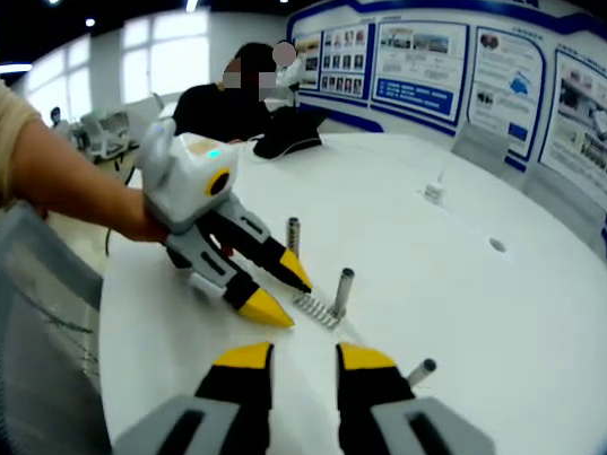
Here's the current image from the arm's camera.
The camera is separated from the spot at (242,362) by 8cm.
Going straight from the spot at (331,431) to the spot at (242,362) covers 12cm.
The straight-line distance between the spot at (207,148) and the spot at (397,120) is 265cm.
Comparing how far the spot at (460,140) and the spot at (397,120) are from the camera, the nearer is the spot at (460,140).
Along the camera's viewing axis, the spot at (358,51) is 234cm out.
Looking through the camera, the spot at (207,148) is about 16cm away.
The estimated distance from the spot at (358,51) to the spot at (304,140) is 269cm.
